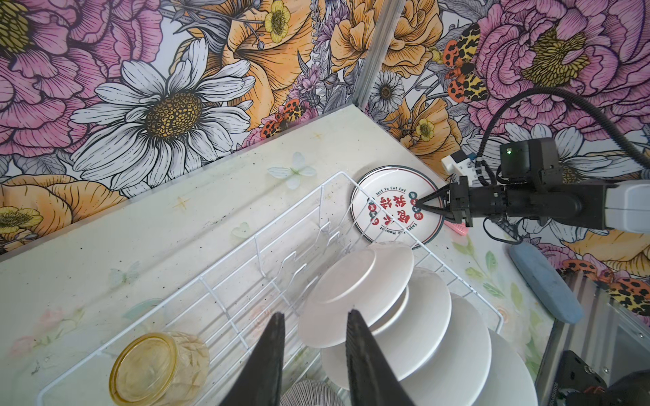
lateral correction for the dish rack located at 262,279 = Left
range to the dish rack = 41.4 cm
finger-to-white plate located at 364,282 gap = 20.8 cm
